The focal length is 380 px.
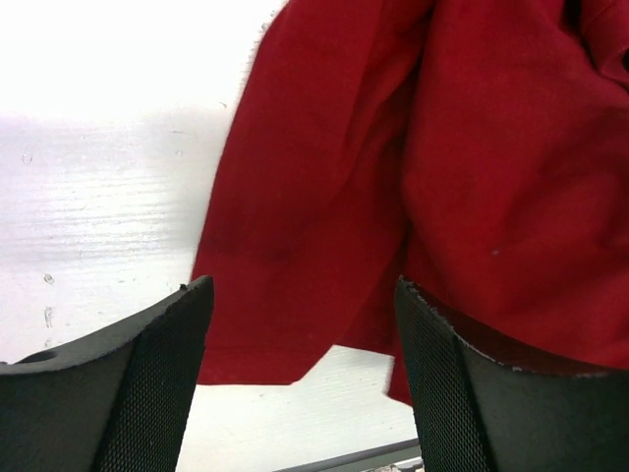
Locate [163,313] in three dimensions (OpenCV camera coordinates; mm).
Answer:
(-42, 20, 101)

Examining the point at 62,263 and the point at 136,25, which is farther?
the point at 62,263

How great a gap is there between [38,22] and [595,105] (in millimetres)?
248

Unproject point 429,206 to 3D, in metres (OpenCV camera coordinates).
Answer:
(0.053, -0.015, 0.184)

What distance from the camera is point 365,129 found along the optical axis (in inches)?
7.50

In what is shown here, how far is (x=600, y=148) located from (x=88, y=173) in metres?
0.251

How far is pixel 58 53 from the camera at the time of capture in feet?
0.539

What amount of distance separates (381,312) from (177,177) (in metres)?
0.146

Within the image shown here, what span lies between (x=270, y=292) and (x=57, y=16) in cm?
16.0

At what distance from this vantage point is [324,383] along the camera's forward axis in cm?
26.3

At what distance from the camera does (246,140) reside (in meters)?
0.184

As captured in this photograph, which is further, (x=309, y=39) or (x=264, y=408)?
(x=264, y=408)

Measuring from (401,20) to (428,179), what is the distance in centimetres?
7.2

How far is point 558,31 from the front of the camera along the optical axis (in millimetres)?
163

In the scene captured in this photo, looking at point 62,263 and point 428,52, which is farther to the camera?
point 62,263

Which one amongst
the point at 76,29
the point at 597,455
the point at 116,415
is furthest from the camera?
the point at 76,29

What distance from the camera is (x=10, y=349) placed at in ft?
0.659

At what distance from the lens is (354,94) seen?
17.9cm

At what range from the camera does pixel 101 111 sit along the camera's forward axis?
17.6cm

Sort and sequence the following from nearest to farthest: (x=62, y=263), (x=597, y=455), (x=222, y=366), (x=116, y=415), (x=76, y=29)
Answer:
1. (x=597, y=455)
2. (x=116, y=415)
3. (x=76, y=29)
4. (x=62, y=263)
5. (x=222, y=366)

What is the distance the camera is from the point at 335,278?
8.86 inches

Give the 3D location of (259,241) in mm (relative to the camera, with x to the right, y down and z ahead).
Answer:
(-32, 1, 203)

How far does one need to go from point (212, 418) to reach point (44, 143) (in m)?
0.186
